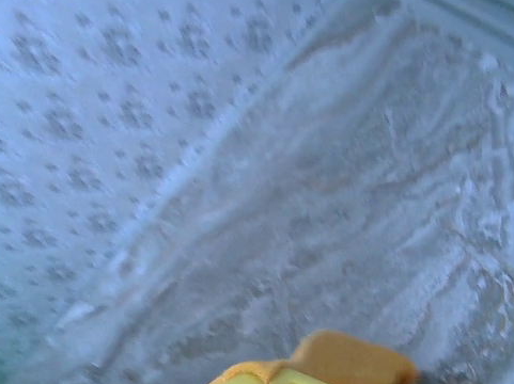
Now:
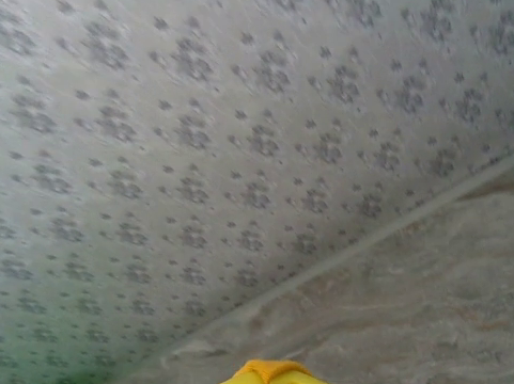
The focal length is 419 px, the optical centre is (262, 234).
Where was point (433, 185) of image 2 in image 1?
[258, 64]
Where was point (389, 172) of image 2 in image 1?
[203, 60]
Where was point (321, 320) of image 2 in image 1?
[184, 240]
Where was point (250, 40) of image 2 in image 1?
out of view
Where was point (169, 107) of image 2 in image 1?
out of view
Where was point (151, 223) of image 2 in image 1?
out of view
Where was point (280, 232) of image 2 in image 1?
[113, 161]
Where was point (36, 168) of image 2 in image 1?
out of view
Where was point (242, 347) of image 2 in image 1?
[119, 295]
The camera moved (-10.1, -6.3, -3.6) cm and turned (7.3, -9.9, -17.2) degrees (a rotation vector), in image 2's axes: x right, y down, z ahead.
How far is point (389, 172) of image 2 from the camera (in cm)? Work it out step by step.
Match in image 1: (203, 60)
Lens distortion: small
Without the rotation = (203, 60) rotated by (-7.3, 9.9, 17.2) degrees = (320, 120)
Parallax in x = 320 - 389 = -69 px
Pixels from centre = 320 - 262 = 58 px
Depth = (focal length * move right - pixels from centre * move ahead) / parallax = (419 * (-10.1) - 58 * (-3.6)) / (-69) = (-4231.9 - (-208.8)) / (-69) = -4023.1 / (-69) = 58.3 cm
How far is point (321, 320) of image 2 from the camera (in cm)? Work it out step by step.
Match in image 1: (184, 240)
Lens distortion: small
Without the rotation = (184, 240) rotated by (-7.3, 9.9, 17.2) degrees = (250, 280)
Parallax in x = 250 - 321 = -71 px
Pixels from centre = 250 - 262 = -12 px
Depth = (focal length * move right - pixels from centre * move ahead) / parallax = (419 * (-10.1) - (-12) * (-3.6)) / (-71) = (-4231.9 - 43.2) / (-71) = -4275.1 / (-71) = 60.2 cm
